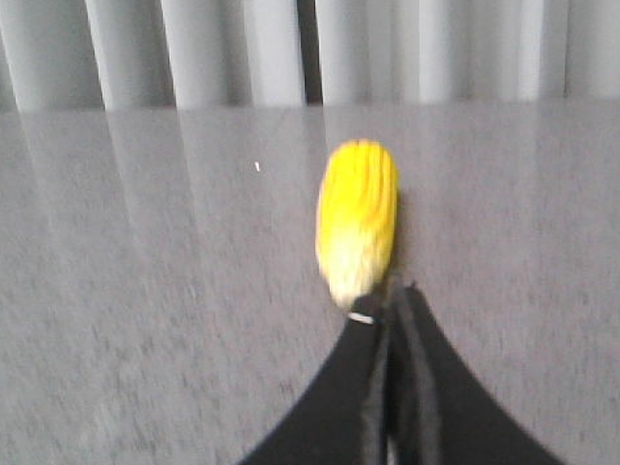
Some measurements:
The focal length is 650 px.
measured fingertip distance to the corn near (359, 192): 11 inches
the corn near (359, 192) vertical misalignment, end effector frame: 3 inches down
